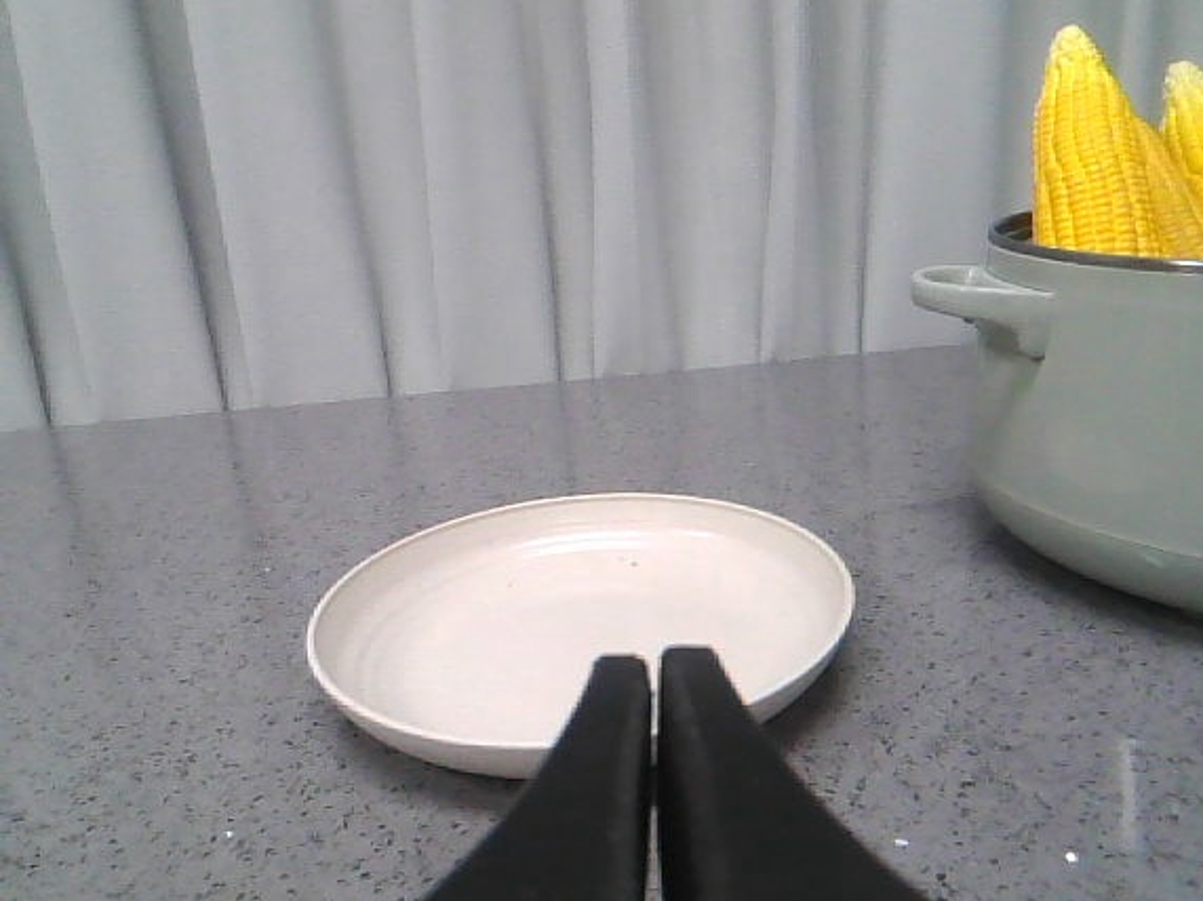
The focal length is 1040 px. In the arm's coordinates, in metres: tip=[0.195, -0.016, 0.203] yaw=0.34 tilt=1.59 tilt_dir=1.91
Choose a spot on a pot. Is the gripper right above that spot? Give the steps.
Pot: pixel (1164, 403)
Spot straight below the gripper: below the image
Gap right in the image ≈ 0.173 m
Gap up in the image ≈ 0.229 m
Image right, in the arm's axes = (cos(yaw), sin(yaw)) = (cos(0.34), sin(0.34)) = (0.943, 0.333)
Image up, in the arm's axes = (-sin(yaw), cos(yaw)) = (-0.333, 0.943)
Move = gap right × image right + gap up × image up = 0.173 × (0.943, 0.333) + 0.229 × (-0.333, 0.943) = (0.087, 0.274) m
Target = tip + move = (0.195, -0.016) + (0.087, 0.274) = (0.282, 0.258) m
Length of the move = √(0.087² + 0.274²) = 0.287 m
Lined up (within 0.02 m)? 0.287 ≥ 0.02, so no
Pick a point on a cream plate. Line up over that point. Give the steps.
Cream plate: pixel (456, 645)
Spot straight below the gripper: below the image
Gap right in the image ≈ -0.077 m
Gap up in the image ≈ 0.243 m
Image right, in the arm's axes = (cos(yaw), sin(yaw)) = (cos(0.34), sin(0.34)) = (0.943, 0.333)
Image up, in the arm's axes = (-sin(yaw), cos(yaw)) = (-0.333, 0.943)
Move = gap right × image right + gap up × image up = -0.077 × (0.943, 0.333) + 0.243 × (-0.333, 0.943) = (-0.154, 0.204) m
Target = tip + move = (0.195, -0.016) + (-0.154, 0.204) = (0.041, 0.188) m
Length of the move = √((-0.154)² + 0.204²) = 0.256 m
Already lined up (within 0.02 m)? 0.256 ≥ 0.02, so no
